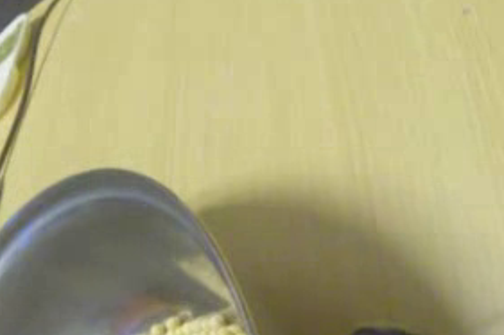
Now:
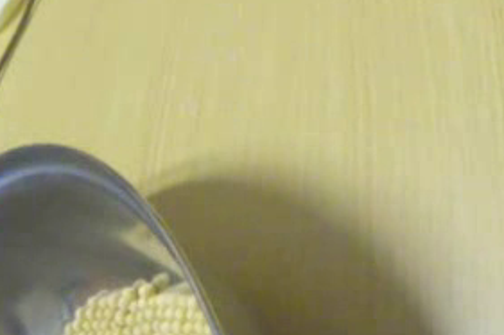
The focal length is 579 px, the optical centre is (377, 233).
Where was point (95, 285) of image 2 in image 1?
[128, 321]
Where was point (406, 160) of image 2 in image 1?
[401, 174]
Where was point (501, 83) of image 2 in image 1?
[475, 94]
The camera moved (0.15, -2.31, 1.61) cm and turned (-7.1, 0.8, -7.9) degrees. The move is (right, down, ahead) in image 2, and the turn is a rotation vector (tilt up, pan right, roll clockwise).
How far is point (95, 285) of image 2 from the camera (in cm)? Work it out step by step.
Same point in image 1: (128, 321)
Lens distortion: too large to triangulate
Estimated depth ≈ 23.5 cm
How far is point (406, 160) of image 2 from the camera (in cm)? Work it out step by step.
Same point in image 1: (401, 174)
Lens distortion: too large to triangulate
Estimated depth ≈ 20.6 cm
